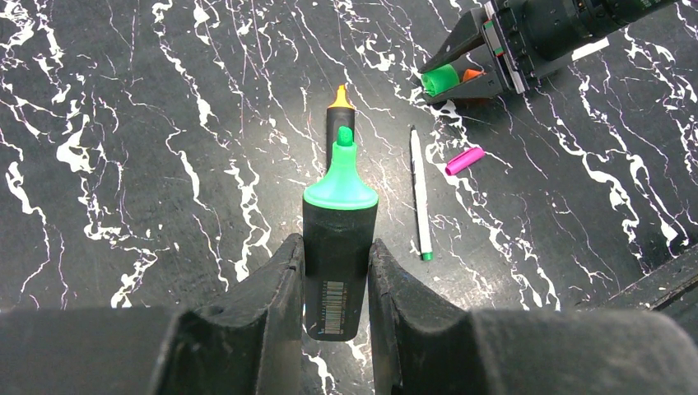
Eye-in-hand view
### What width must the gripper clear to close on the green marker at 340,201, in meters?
0.026m.

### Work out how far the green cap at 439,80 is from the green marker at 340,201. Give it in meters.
0.284m.

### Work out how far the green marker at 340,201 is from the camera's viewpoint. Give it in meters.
0.124m.

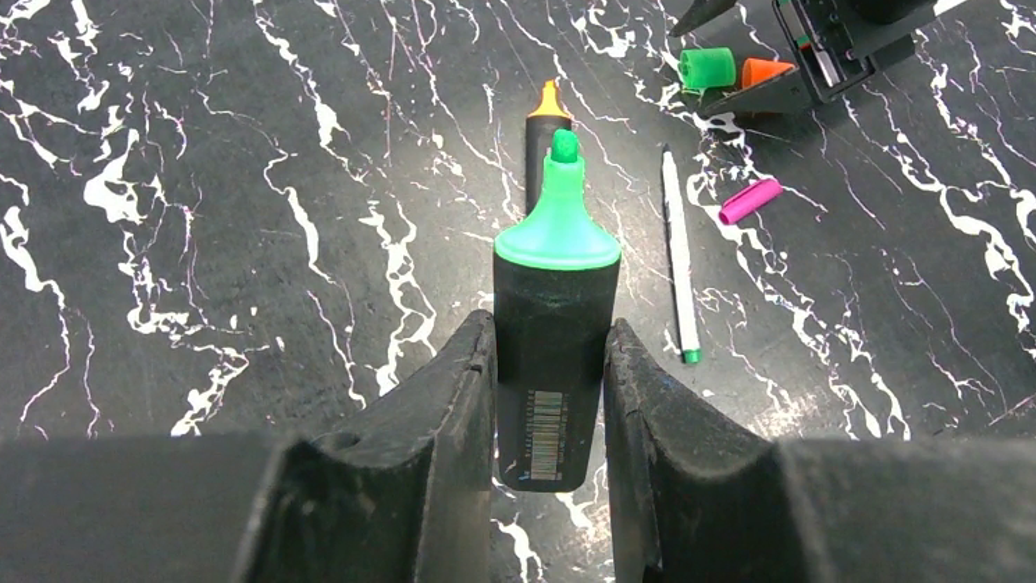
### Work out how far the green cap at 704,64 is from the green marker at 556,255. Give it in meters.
0.298m.

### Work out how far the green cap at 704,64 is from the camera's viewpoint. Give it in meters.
0.380m.

